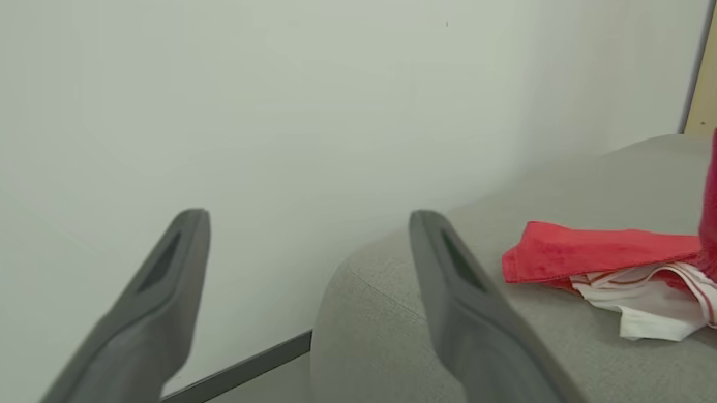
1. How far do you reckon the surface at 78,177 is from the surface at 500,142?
0.929 metres
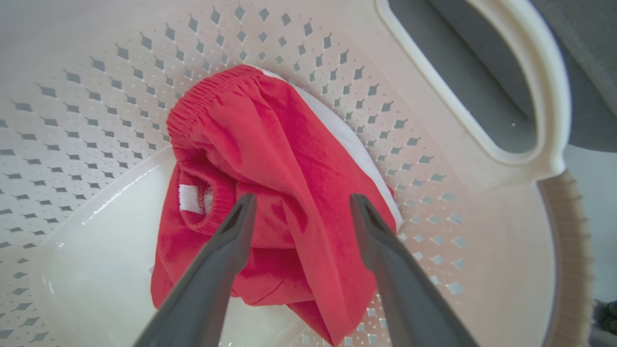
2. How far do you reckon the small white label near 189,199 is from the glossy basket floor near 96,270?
0.150 metres
